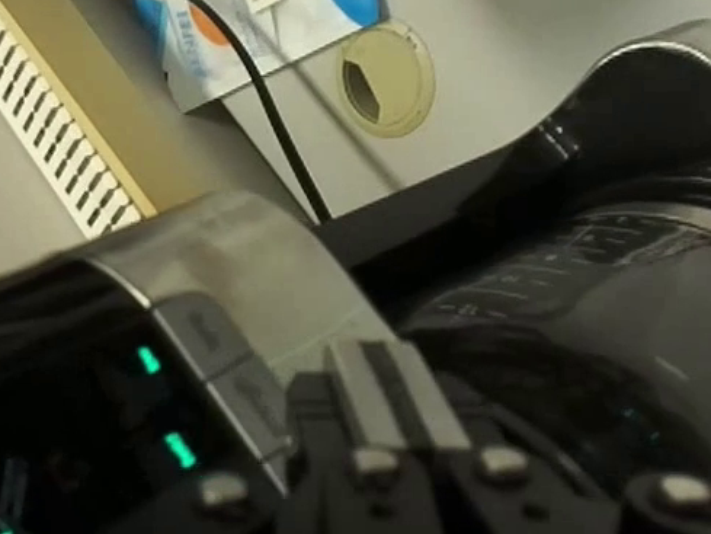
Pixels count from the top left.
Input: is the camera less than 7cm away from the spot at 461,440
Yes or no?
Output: No.
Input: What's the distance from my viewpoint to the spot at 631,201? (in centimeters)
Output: About 35.2cm.
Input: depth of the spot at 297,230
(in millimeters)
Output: About 211mm.
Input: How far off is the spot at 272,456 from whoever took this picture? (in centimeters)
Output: About 16.7cm.
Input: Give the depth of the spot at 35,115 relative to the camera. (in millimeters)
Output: About 635mm.
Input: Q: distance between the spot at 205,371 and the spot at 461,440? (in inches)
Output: About 2.0in.
